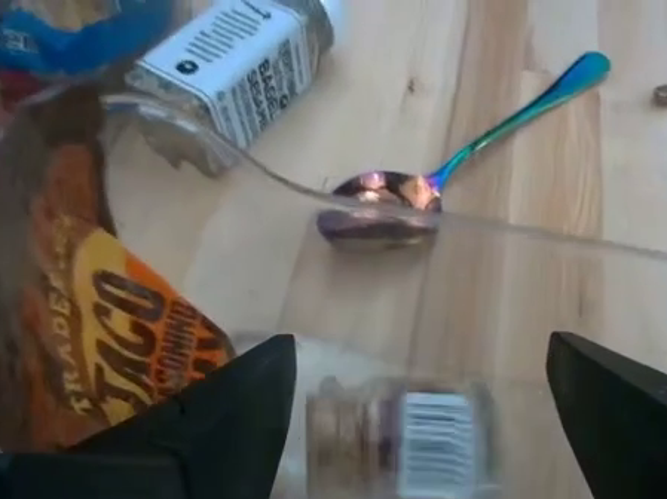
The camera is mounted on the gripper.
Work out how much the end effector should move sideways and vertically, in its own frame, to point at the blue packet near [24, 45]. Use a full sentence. The in-plane displacement from the gripper axis to the blue packet near [24, 45] amounts to 160mm to the left and 76mm up.
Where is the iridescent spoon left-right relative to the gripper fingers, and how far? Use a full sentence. Measured left/right from the fingertips, the iridescent spoon sits 23mm to the left.
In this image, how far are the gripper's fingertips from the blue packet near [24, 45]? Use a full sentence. The distance from the fingertips to the blue packet near [24, 45] is 214mm.
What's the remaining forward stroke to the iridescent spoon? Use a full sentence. In the pointing direction, the distance still to close between the jaws and the iridescent spoon is 109mm.
